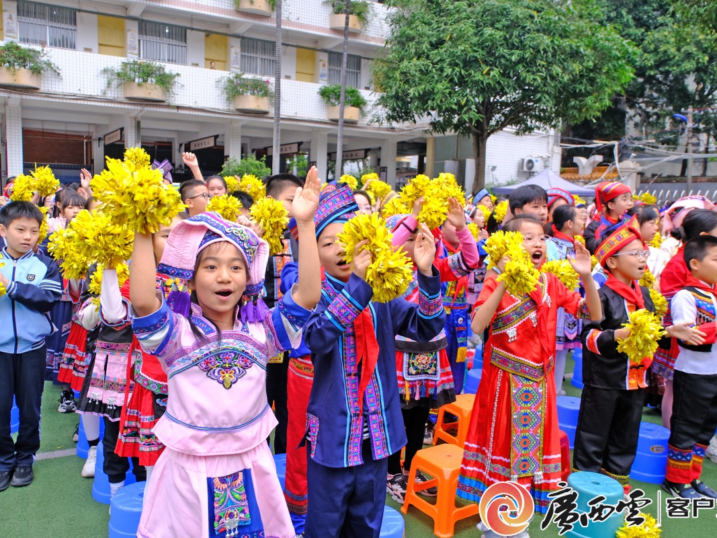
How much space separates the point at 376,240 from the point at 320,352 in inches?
21.6

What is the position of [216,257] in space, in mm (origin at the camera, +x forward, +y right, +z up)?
(2186, -531, 41)

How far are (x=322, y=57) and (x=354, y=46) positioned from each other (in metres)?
1.19

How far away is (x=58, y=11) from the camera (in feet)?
50.5

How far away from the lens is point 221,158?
798 inches

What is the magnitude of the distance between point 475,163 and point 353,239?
16.2 meters

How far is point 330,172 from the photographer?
73.1ft

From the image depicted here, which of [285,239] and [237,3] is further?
[237,3]

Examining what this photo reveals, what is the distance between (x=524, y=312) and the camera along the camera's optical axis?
3.27 meters

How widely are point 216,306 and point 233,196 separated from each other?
285cm

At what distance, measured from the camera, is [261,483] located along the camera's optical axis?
7.33 feet

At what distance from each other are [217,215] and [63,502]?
246cm

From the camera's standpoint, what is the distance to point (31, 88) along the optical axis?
14.3 m

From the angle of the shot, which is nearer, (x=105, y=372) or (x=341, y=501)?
(x=341, y=501)

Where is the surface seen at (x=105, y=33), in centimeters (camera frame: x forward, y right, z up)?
(1625, -703, 653)

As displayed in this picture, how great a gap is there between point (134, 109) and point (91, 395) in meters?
14.0

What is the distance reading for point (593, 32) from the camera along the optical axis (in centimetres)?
1569

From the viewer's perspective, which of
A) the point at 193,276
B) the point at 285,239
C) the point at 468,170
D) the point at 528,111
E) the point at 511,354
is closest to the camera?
the point at 193,276

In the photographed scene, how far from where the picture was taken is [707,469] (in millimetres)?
4464

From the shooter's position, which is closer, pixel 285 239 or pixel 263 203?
pixel 263 203

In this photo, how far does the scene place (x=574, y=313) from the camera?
3627 millimetres

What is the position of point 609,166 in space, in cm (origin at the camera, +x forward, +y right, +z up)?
(2046, 857, 350)

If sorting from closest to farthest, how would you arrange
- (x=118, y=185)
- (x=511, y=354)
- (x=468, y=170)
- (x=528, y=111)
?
(x=118, y=185) → (x=511, y=354) → (x=528, y=111) → (x=468, y=170)
